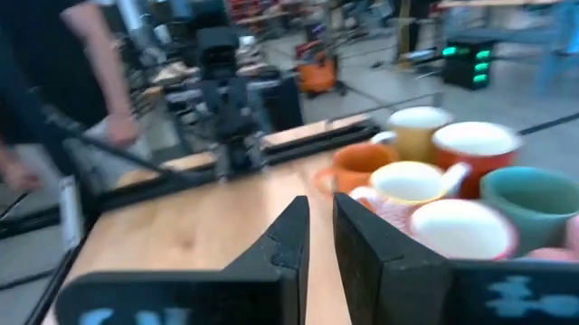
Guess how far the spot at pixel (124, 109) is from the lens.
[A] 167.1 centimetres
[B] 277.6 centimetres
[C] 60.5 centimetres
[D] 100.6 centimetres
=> D
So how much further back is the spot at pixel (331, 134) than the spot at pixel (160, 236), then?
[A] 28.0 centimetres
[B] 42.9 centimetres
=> A
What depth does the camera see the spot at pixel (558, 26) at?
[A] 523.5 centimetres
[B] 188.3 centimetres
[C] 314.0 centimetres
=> C
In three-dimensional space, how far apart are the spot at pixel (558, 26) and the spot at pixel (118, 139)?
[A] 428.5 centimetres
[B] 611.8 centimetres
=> A
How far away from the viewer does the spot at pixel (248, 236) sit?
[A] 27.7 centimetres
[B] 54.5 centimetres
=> B
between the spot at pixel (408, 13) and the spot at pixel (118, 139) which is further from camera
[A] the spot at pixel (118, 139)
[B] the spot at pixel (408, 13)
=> B
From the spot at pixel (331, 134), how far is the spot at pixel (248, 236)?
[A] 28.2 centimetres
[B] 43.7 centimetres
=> B
